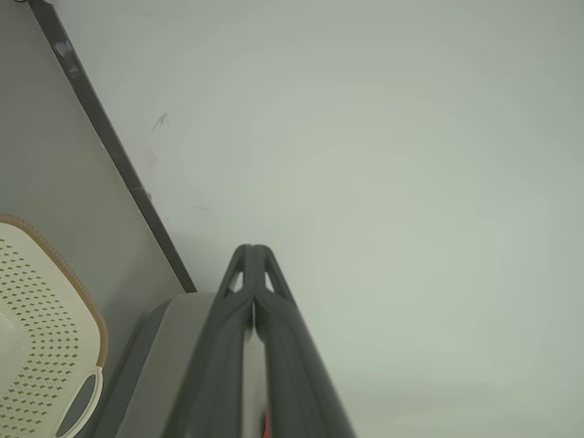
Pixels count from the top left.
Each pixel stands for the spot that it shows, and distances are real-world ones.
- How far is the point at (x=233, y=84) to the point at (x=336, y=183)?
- roughly 0.228 m
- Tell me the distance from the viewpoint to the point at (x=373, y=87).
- 0.446 m, roughly.
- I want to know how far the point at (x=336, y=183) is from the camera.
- Estimated at 0.513 m.
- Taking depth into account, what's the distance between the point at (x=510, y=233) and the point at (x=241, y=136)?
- approx 0.481 m
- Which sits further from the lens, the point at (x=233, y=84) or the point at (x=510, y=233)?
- The point at (x=510, y=233) is the more distant one.
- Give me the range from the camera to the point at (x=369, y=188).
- The point at (x=369, y=188) sits about 0.512 m away.
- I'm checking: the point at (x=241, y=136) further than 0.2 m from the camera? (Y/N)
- Y
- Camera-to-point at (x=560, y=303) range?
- About 0.607 m.
